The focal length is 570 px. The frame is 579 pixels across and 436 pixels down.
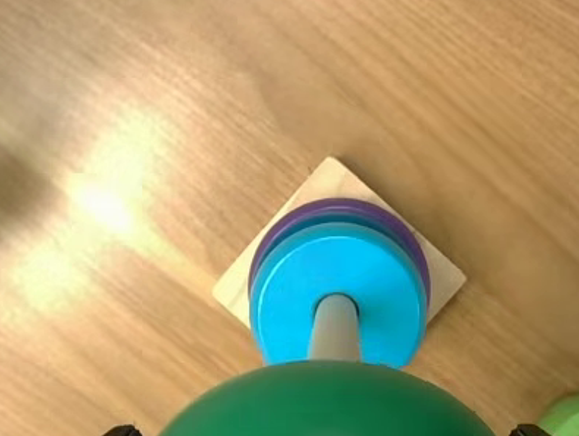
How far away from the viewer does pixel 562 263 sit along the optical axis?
0.872 ft

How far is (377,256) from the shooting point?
20.0 centimetres

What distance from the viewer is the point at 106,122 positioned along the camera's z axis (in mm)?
280

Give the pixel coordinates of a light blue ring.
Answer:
[384, 284]

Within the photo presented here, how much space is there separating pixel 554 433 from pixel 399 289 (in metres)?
0.122

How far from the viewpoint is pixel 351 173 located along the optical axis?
0.829 ft

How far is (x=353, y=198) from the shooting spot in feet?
0.812

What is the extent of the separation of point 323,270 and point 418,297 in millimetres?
36

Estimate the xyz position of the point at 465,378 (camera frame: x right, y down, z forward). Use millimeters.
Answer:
(87, 79, 272)

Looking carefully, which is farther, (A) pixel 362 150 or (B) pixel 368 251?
(A) pixel 362 150

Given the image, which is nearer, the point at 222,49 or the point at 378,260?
the point at 378,260

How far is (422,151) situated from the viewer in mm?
269

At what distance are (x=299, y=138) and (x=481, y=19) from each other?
10.1 centimetres

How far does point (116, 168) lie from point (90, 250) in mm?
42

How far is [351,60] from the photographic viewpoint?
27.0 centimetres

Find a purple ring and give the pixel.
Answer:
[408,240]

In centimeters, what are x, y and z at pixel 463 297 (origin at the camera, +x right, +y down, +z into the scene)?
(8.5, 3.8, 27.0)

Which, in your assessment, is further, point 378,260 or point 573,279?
point 573,279

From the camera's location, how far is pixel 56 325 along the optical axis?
0.286 metres
